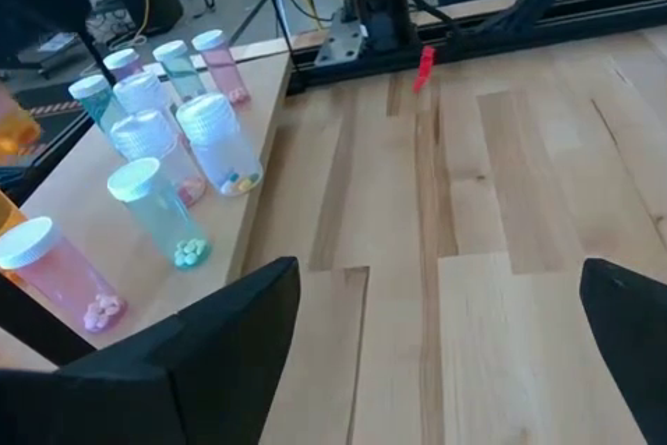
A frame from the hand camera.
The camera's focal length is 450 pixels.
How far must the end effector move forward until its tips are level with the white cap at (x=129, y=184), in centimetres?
11.4 cm

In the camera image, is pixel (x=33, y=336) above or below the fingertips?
Below

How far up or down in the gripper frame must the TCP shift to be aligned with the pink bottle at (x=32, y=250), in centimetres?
Down: 3.3 cm

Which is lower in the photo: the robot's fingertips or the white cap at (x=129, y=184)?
The robot's fingertips

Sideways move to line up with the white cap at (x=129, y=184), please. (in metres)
Left: 0.145 m

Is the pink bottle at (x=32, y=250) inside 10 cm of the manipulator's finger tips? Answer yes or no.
No

